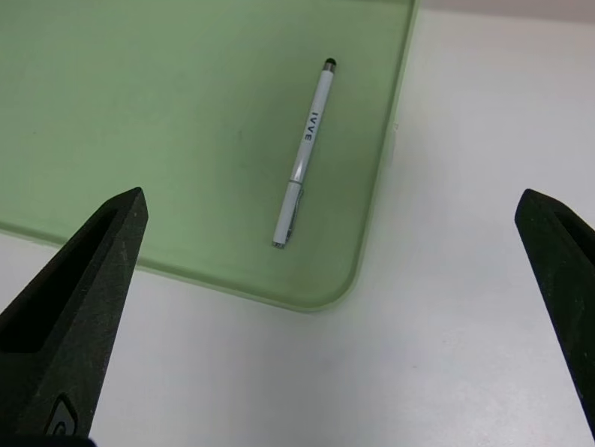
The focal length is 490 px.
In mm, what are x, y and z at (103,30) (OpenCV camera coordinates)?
(-161, -160, 400)

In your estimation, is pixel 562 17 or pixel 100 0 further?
pixel 100 0

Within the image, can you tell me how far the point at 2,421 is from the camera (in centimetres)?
6.3

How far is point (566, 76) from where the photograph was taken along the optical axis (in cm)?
32.0

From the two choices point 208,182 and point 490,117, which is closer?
point 490,117

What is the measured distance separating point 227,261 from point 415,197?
5.53 inches

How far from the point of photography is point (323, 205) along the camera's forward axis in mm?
345

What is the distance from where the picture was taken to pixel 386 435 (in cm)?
31.9

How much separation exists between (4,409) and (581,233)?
0.339ft

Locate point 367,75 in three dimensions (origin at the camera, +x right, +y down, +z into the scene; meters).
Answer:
(0.049, -0.105, 0.348)

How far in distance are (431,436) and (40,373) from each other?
29.6 cm

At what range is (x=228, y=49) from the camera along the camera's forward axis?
37.4cm

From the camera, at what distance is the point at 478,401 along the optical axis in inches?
12.16

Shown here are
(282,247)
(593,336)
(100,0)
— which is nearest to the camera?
(593,336)

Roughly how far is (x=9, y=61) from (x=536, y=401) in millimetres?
487

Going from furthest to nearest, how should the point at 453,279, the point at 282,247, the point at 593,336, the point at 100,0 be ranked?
the point at 100,0 → the point at 282,247 → the point at 453,279 → the point at 593,336

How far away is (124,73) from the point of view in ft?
1.285

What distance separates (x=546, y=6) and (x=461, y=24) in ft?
0.181

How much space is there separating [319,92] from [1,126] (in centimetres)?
27.9

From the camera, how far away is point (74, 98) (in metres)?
0.400

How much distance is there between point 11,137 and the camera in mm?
410

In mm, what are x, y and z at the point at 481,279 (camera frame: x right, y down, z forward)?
(119, 37, 317)
